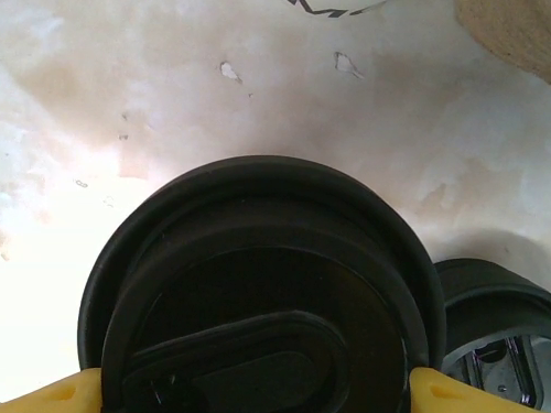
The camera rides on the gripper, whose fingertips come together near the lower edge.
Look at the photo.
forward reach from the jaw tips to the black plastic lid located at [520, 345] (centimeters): 6.8
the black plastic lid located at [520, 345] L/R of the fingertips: right
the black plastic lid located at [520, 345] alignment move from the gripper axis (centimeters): right by 10.9 / down by 4.5
